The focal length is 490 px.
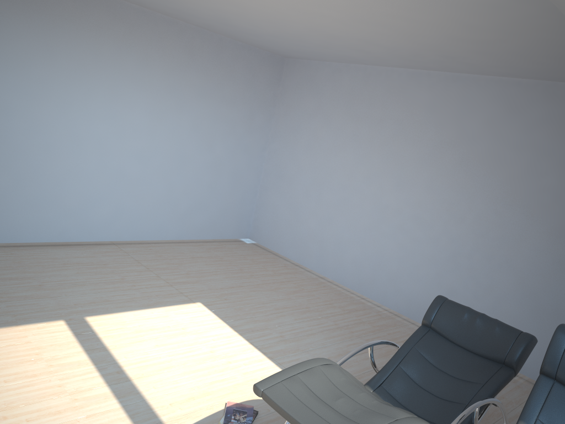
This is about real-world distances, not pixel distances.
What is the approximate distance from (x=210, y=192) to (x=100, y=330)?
11.2ft

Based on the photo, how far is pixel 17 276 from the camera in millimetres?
4749

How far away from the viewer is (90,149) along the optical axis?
19.0ft

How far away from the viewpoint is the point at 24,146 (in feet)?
17.4

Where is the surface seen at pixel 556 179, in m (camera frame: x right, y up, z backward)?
(2.69, 0.32, -4.79)

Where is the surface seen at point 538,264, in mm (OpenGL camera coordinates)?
(2554, -521, -4887)

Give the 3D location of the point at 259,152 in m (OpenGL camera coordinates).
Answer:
(-0.37, 0.93, -7.62)

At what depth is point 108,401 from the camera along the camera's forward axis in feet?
10.5

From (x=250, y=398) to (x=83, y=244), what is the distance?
3.50 metres

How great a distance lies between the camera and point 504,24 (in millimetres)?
3305

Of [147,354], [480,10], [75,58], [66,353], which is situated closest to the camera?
[480,10]

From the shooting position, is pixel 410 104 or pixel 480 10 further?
pixel 410 104

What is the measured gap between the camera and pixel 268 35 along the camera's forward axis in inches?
229

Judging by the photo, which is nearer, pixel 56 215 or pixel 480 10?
pixel 480 10

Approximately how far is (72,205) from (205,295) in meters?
2.01

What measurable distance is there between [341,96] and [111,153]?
3109 millimetres

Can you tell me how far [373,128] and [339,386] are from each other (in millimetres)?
4284

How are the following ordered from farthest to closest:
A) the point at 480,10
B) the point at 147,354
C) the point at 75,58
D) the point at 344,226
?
the point at 344,226, the point at 75,58, the point at 147,354, the point at 480,10

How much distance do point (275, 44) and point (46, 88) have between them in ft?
9.23

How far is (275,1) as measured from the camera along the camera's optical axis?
406 centimetres

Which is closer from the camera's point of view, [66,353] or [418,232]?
[66,353]

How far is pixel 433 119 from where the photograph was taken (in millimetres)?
5725

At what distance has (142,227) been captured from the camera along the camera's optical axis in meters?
6.58
